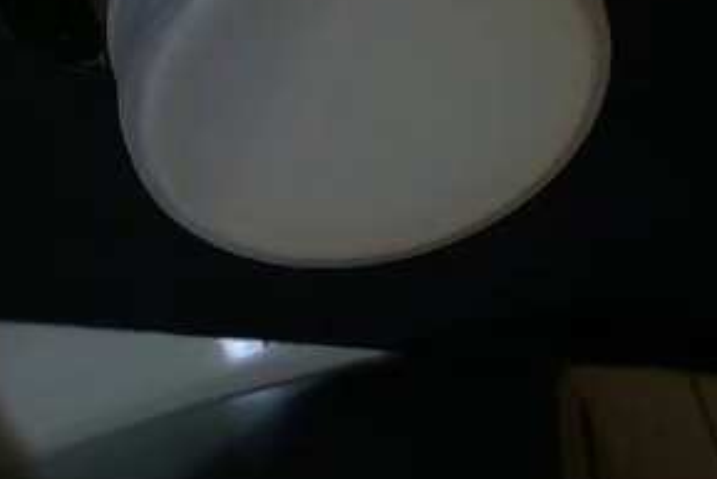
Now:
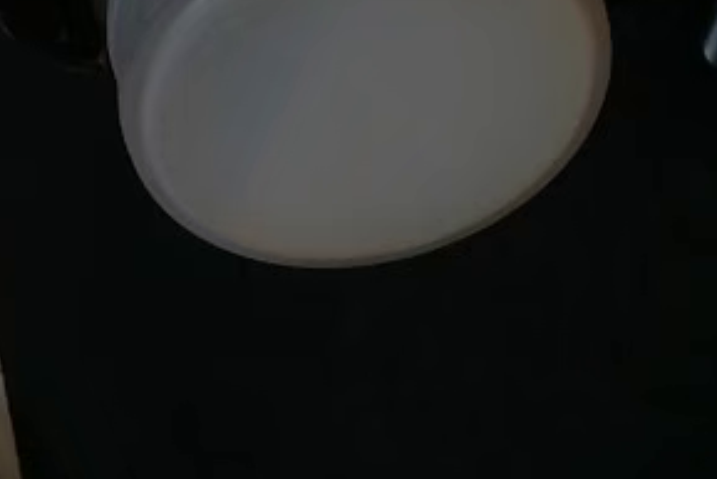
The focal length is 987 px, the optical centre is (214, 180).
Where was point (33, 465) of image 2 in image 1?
out of view
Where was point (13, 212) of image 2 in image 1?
out of view
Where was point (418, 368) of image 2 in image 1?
hidden
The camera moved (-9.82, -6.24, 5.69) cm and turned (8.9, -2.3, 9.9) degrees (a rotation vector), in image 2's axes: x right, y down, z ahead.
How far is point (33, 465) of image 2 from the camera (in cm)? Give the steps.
Match in image 1: out of view, so can't triangulate
Depth ≈ 78.7 cm
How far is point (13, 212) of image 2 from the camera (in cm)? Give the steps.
Match in image 1: out of view, so can't triangulate
Depth ≈ 78.2 cm
